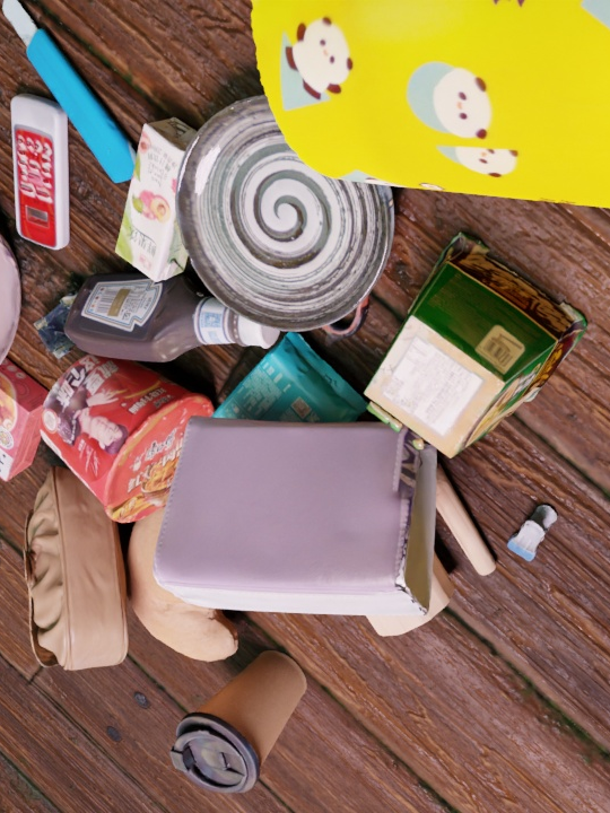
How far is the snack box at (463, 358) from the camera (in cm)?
73.6
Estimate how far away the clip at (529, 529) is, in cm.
82.9
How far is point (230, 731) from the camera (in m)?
0.980
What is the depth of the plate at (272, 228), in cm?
78.2
